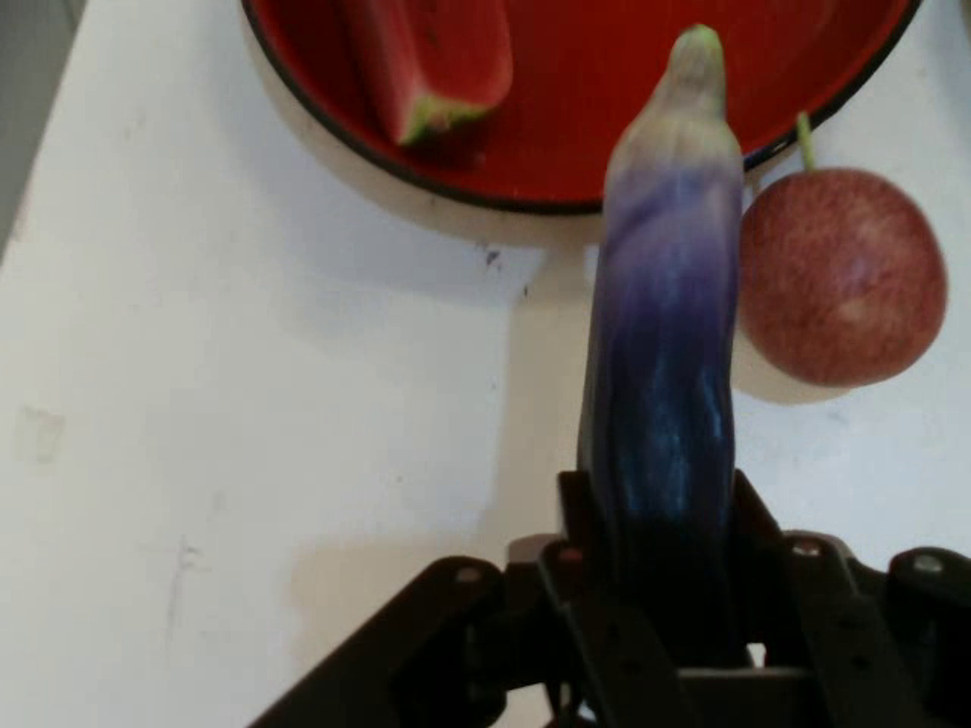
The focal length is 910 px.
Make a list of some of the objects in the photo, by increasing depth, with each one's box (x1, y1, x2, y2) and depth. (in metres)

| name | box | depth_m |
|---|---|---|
| red round fruit | [739, 168, 947, 387] | 0.257 |
| watermelon slice | [340, 0, 513, 146] | 0.261 |
| red plate | [243, 0, 919, 212] | 0.331 |

